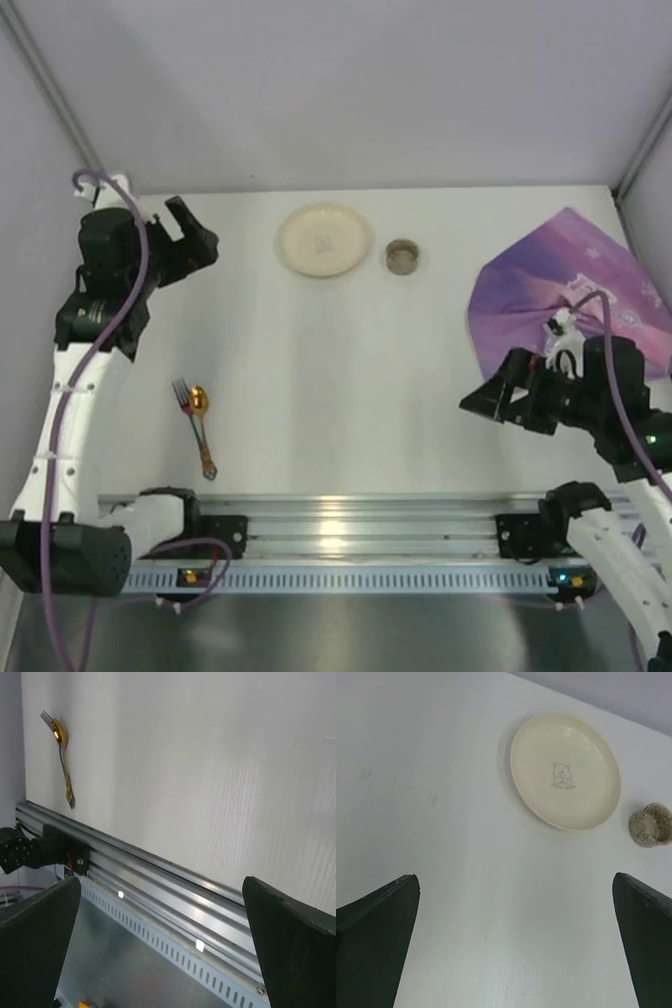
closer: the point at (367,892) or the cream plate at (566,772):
The point at (367,892)
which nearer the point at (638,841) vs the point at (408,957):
The point at (408,957)
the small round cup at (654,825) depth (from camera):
571 millimeters
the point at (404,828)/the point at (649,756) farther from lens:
The point at (649,756)
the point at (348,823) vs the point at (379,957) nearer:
The point at (379,957)
